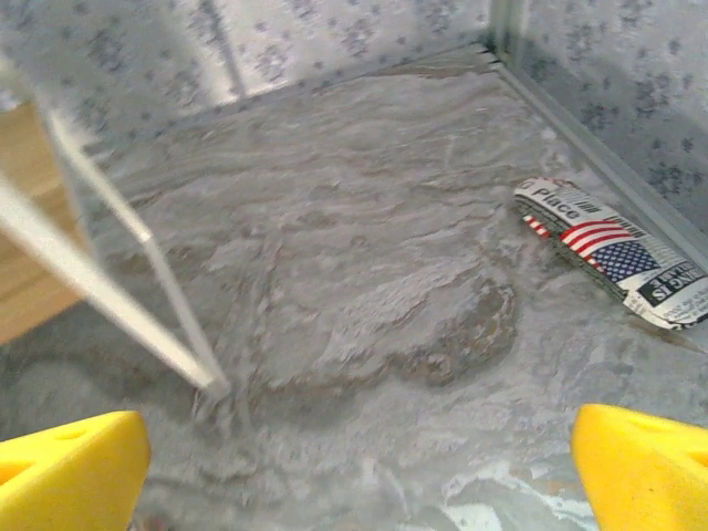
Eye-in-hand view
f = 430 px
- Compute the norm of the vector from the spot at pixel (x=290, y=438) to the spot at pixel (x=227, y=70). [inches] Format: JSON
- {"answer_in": 17.7}
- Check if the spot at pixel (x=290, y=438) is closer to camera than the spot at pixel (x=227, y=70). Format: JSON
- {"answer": true}
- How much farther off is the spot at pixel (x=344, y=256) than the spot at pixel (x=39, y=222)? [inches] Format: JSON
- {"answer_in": 8.7}
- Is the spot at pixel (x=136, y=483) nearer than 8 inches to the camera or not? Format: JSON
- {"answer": true}
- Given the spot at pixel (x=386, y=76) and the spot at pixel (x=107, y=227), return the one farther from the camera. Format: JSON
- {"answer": "spot at pixel (x=386, y=76)"}
